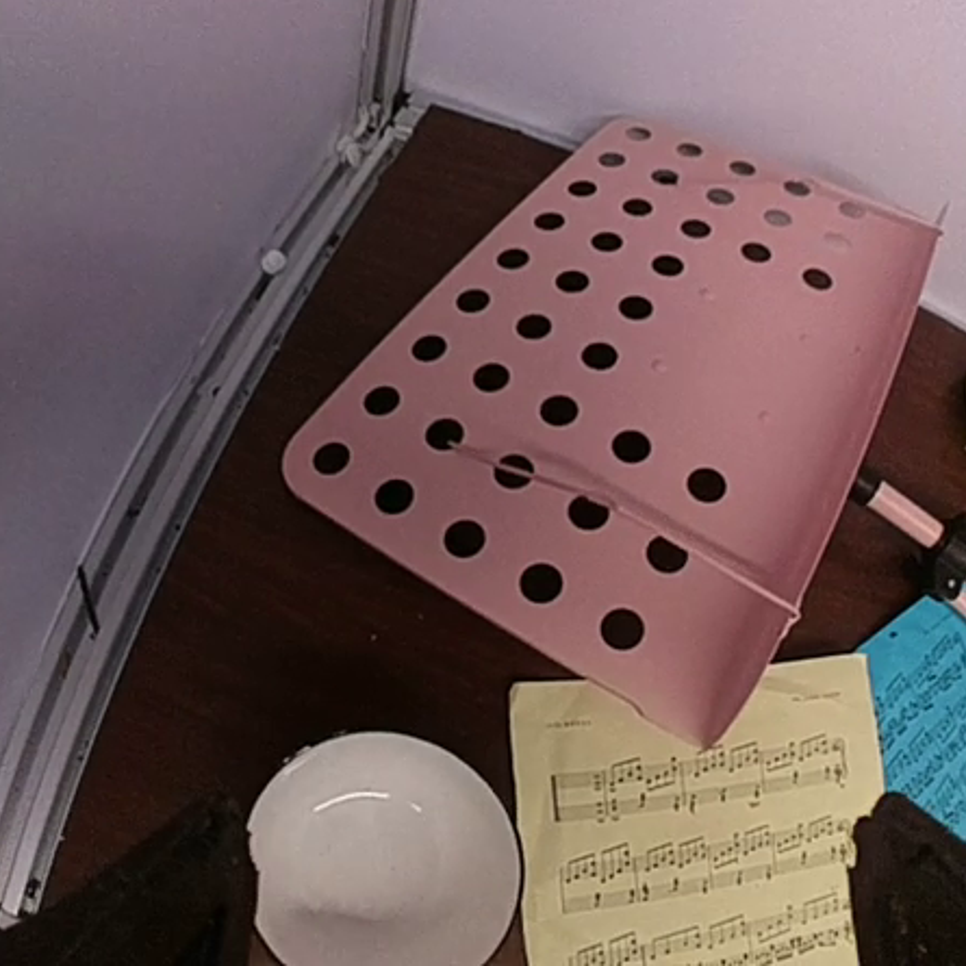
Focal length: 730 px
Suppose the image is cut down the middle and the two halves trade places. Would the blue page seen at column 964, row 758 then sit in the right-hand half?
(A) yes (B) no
(B)
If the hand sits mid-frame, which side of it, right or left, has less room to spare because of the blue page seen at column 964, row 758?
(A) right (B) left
(A)
